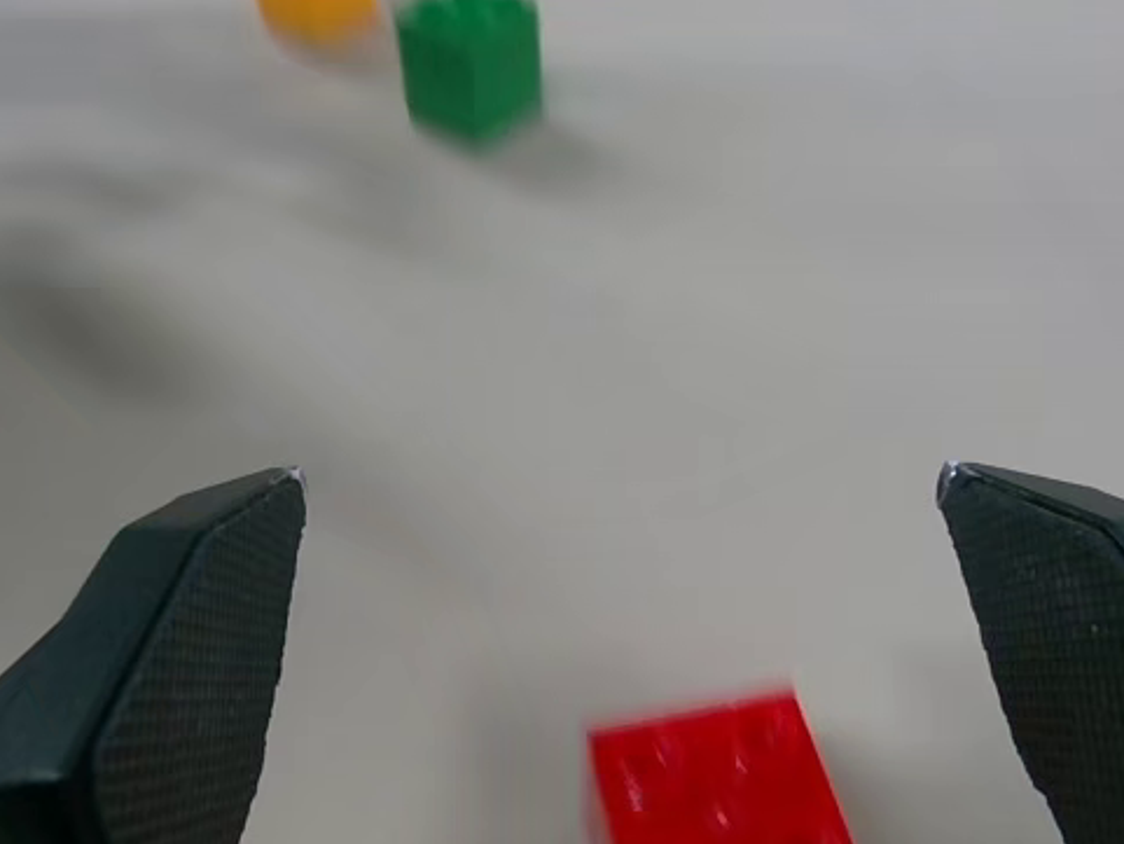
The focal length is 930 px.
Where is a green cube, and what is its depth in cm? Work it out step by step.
Position in the image: (468, 31)
Edge pixels: (403, 59), (538, 48)
Span in pixels = √((538 − 403)² + (59 − 48)²) = 135 px
True span ≈ 3.9 cm
Distance = focal length × true span / span in pixels = 930 × 3.9 / 135 = 26.9 cm
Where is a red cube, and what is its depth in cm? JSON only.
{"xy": [718, 826], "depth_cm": 12.3}
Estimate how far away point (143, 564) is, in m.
0.073
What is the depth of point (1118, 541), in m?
0.076
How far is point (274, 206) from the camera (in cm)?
26.1
